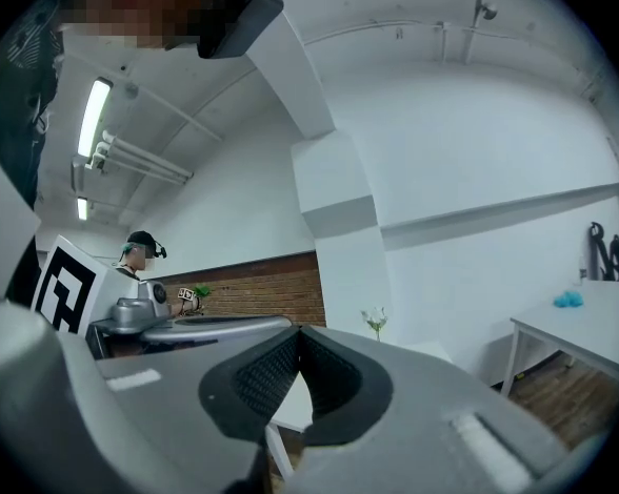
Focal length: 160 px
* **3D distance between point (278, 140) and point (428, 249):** 4.9 feet
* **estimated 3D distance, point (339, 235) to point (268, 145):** 3.6 feet
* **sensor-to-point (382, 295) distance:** 2.7 feet
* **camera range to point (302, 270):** 4.0 feet
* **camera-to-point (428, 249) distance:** 3.0 feet
